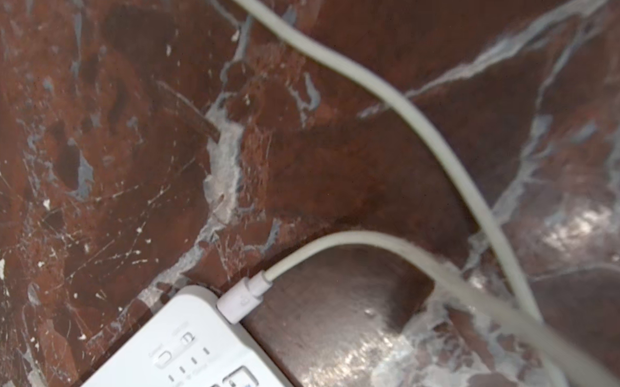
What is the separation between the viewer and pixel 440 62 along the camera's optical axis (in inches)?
4.13

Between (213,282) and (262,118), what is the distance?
0.060 m

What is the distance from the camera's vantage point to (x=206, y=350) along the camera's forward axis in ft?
0.426

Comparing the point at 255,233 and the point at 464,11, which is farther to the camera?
the point at 255,233

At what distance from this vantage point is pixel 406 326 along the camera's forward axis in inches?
4.78

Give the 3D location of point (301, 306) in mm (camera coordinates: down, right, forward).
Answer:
(38, -4, 126)

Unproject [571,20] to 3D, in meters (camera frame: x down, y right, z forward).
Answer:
(-0.036, 0.058, 0.100)

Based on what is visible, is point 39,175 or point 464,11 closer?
point 464,11

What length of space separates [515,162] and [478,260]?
1.06 inches

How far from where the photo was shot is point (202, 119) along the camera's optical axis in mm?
117

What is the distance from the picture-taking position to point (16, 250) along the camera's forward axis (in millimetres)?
143

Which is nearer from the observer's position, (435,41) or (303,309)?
(435,41)

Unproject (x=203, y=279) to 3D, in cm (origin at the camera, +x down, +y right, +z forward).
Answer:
(3.1, -4.2, 13.0)

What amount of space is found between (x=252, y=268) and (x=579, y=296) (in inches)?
3.72

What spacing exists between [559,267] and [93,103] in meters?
0.156

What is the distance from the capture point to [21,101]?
0.126 m

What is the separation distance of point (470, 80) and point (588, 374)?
3.37 inches

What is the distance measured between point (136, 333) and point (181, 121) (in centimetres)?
8.6

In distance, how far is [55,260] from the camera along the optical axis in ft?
0.459

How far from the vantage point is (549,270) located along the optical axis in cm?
11.2

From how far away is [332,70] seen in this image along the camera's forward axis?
10.9 cm
